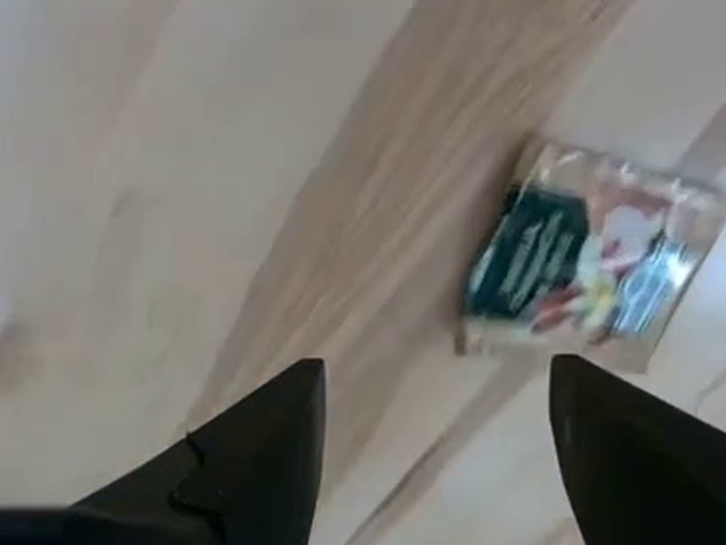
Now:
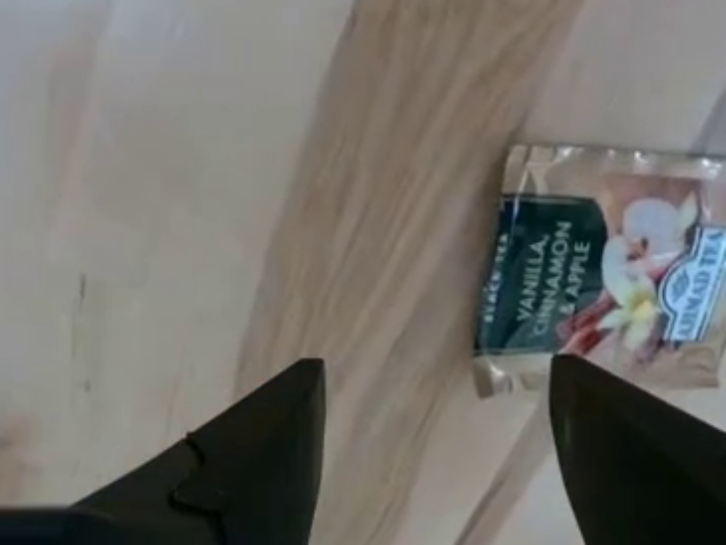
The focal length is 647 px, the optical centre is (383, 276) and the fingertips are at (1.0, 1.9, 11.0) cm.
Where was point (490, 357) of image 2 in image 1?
[470, 322]
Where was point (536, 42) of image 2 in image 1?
[568, 54]
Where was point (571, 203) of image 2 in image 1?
[566, 200]
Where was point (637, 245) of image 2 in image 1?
[610, 245]
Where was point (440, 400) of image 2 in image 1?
[417, 354]
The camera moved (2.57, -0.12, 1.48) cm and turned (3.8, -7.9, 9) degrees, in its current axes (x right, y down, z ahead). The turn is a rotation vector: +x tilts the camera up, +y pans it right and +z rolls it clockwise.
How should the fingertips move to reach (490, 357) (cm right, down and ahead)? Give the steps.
Same point in image 1: (470, 322)
Lens distortion: small
Without the rotation = (470, 322) rotated by (-3.8, 7.9, -9) degrees = (574, 345)
Disparity in x = 574 - 490 = 84 px
Pixels from centre = 574 - 383 = 191 px
Depth = (focal length · move right - pixels from centre · move ahead) / disparity = (647 · 2.57 - 191 · 1.48) / 84 = (1662.79 - 282.68) / 84 = 1380.11 / 84 = 16.4 cm
Right of the camera = (x - centre x) · depth / focal length = (490 - 383) · 16.4 / 647 = 2.7 cm
Down from the camera = (y - centre y) · depth / focal length = (357 - 276) · 16.4 / 647 = 2.1 cm
Offset = (right, down, depth) - fingertips = (2.7, 2.1, 16.4) - (1.0, 1.9, 11.0) = (1.7, 0.2, 5.4) cm
Is that point where the fingertips would close? no
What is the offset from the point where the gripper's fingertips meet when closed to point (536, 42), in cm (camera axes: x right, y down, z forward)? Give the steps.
Same point in image 1: (568, 54)
Lens distortion: small
Without the rotation = (568, 54) rotated by (-3.8, 7.9, -9) degrees = (628, 58)
Disparity in x = 628 - 536 = 92 px
Pixels from centre = 628 - 383 = 245 px
Depth = (focal length · move right - pixels from centre · move ahead) / disparity = (647 · 2.57 - 245 · 1.48) / 92 = (1662.79 - 362.6) / 92 = 1300.19 / 92 = 14.1 cm
Right of the camera = (x - centre x) · depth / focal length = (536 - 383) · 14.1 / 647 = 3.3 cm
Down from the camera = (y - centre y) · depth / focal length = (42 - 276) · 14.1 / 647 = -5.1 cm
Offset = (right, down, depth) - fingertips = (3.3, -5.1, 14.1) - (1.0, 1.9, 11.0) = (2.3, -7.0, 3.1) cm
Is that point where the fingertips would close? no
